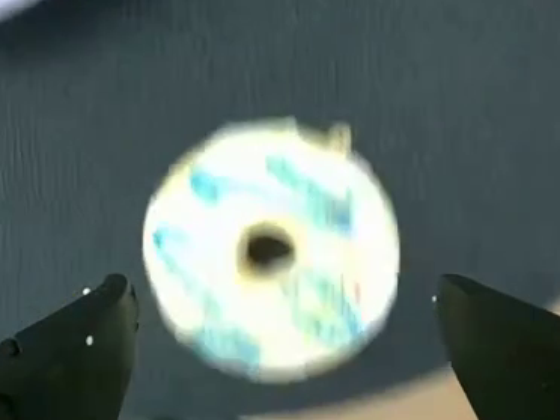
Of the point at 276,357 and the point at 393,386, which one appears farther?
the point at 393,386

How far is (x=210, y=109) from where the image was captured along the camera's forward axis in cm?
16.9

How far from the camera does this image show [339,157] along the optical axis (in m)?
0.146

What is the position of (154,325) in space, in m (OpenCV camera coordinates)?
(-0.049, 0.045, 0.187)

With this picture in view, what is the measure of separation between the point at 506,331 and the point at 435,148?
8.9 centimetres

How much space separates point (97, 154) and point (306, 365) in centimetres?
10.5

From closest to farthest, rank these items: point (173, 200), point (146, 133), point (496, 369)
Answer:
point (496, 369) → point (173, 200) → point (146, 133)

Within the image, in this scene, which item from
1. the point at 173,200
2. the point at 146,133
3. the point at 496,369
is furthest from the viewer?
the point at 146,133

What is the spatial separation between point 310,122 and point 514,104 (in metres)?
0.063

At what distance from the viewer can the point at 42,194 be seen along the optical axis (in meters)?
0.182

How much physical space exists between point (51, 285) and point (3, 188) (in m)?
0.042

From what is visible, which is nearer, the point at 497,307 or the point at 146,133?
the point at 497,307

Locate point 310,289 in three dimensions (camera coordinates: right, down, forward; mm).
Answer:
(9, 24, 147)

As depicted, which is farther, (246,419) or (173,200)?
(246,419)

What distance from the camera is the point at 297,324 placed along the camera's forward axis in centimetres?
14.9

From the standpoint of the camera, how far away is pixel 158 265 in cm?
15.7

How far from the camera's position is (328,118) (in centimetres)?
16.5

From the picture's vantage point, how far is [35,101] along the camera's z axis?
0.175m

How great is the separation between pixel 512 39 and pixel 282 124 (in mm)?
75

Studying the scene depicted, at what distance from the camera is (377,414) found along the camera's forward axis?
186 mm

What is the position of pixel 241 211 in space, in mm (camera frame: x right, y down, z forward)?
(-12, 0, 147)

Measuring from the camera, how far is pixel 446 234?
16.8 cm

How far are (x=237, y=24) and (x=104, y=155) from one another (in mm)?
67
